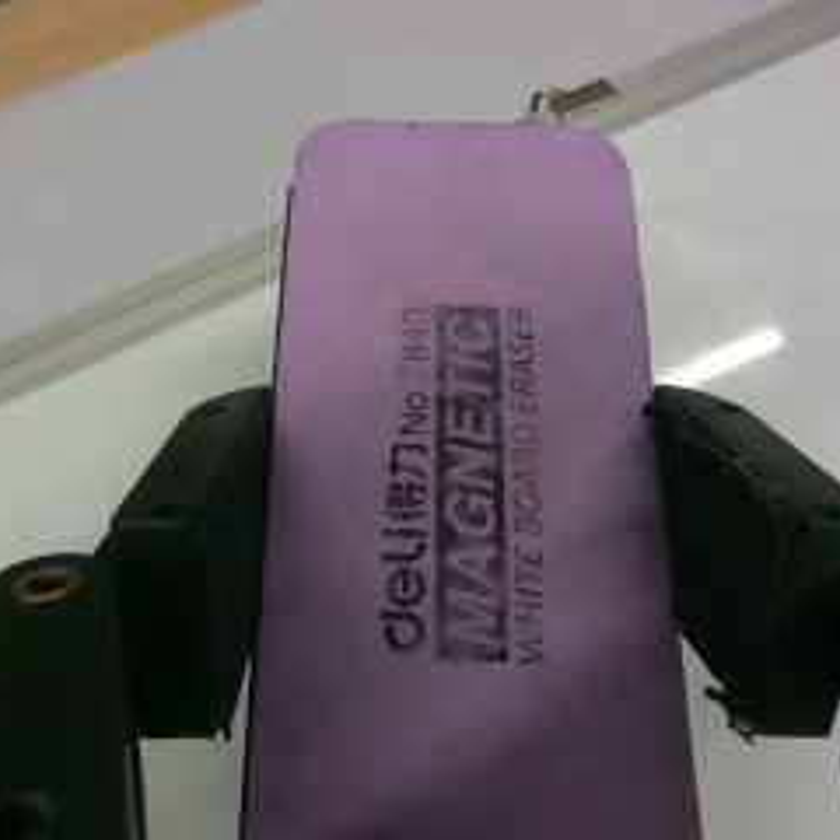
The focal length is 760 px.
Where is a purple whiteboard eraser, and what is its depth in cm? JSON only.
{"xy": [467, 712], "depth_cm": 7.8}
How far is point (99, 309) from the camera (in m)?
0.204
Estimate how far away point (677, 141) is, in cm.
20.7
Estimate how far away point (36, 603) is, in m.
0.063
